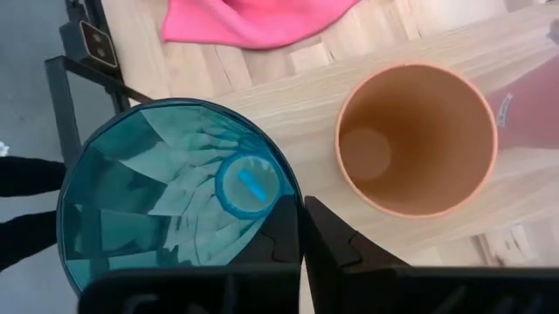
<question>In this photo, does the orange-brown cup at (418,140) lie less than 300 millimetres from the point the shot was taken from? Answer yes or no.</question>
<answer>Yes.</answer>
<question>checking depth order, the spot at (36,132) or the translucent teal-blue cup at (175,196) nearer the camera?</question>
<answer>The translucent teal-blue cup at (175,196).</answer>
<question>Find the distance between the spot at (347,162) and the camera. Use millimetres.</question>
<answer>Roughly 275 millimetres.</answer>
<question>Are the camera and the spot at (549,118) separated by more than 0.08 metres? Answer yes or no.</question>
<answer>Yes.</answer>
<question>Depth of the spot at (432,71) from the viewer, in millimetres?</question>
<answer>Roughly 154 millimetres.</answer>
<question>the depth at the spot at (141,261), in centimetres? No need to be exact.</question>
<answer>Roughly 13 centimetres.</answer>
